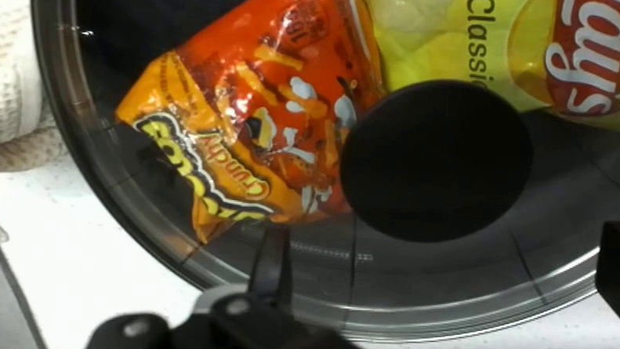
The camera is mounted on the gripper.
**Question:** I need to know which of point (342, 49) and point (27, 155) is farther from the camera.
[A] point (27, 155)
[B] point (342, 49)
**Answer:** [A] point (27, 155)

**Question:** I need to know which of point (237, 182) and point (346, 165) is farther from the camera.
[A] point (346, 165)
[B] point (237, 182)
**Answer:** [B] point (237, 182)

**Question:** At what distance from the camera does point (511, 30) appear?
[A] 2.11 m
[B] 0.97 m
[C] 0.44 m
[D] 0.20 m
**Answer:** [D] 0.20 m

